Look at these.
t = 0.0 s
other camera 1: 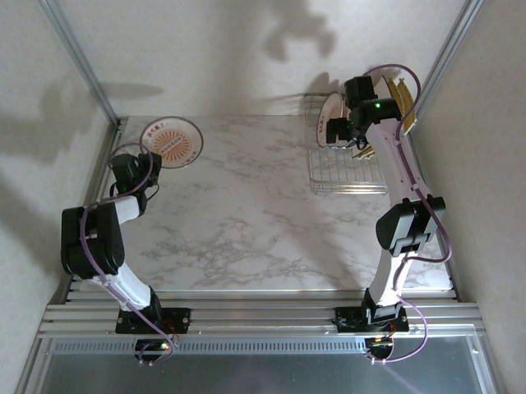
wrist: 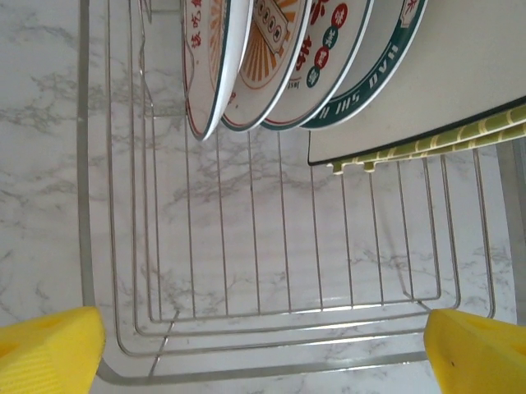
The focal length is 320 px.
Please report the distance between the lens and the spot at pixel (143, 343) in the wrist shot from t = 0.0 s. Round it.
31 cm
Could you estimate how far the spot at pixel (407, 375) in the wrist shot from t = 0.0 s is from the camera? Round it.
33 cm
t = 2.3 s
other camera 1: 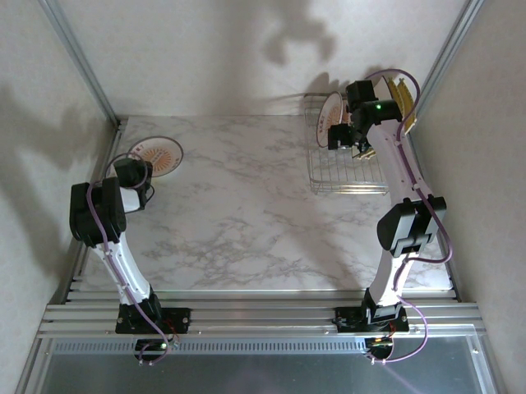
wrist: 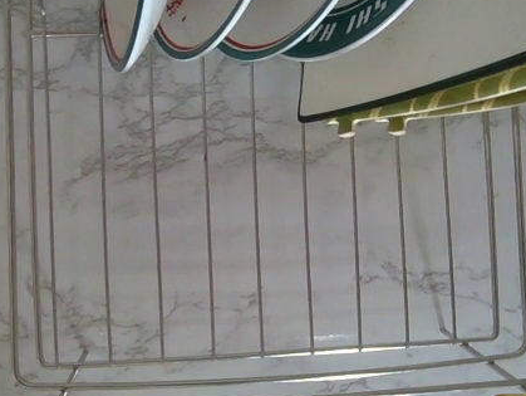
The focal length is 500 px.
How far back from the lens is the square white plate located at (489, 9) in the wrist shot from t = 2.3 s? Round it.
21 cm
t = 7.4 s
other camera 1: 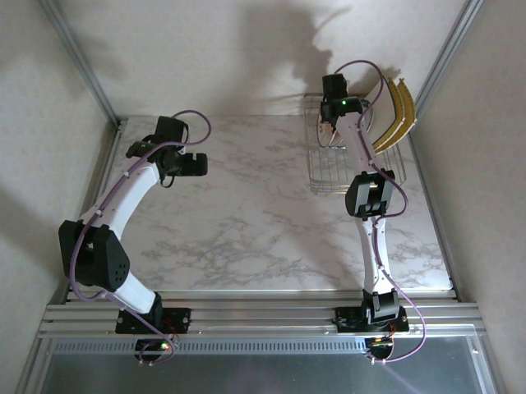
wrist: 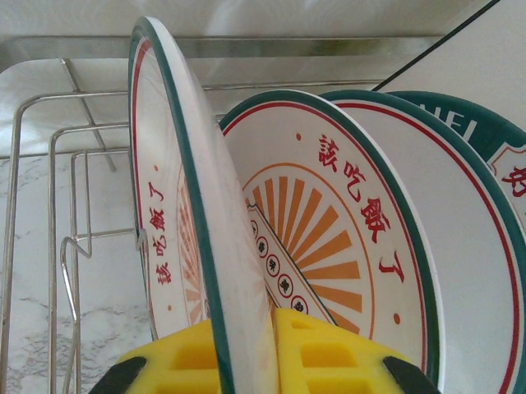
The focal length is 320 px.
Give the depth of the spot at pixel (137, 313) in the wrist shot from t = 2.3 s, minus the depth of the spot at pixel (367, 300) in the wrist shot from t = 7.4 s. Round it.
19 cm
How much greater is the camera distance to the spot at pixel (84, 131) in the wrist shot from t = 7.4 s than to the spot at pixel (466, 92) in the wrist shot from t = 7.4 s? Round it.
7 cm
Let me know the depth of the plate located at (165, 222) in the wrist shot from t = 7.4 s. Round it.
18 cm
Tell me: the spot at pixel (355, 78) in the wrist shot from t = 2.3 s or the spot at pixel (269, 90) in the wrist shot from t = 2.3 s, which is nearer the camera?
the spot at pixel (355, 78) in the wrist shot from t = 2.3 s
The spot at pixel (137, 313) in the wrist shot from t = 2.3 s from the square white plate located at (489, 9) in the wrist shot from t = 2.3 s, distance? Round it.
25 cm
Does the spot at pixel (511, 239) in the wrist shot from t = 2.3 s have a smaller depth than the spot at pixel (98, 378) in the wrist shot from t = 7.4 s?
no
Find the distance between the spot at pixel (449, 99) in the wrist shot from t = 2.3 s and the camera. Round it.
25 cm
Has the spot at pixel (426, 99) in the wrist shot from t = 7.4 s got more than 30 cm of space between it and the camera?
no
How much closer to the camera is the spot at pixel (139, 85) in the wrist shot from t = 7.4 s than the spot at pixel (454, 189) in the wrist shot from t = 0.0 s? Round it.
21 cm
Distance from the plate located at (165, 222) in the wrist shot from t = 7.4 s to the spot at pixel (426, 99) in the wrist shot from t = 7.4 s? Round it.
15 cm
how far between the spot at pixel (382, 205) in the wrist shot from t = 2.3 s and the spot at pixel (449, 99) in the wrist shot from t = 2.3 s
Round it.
10 cm
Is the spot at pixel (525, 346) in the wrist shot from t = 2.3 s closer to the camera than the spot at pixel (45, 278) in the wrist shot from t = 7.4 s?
no
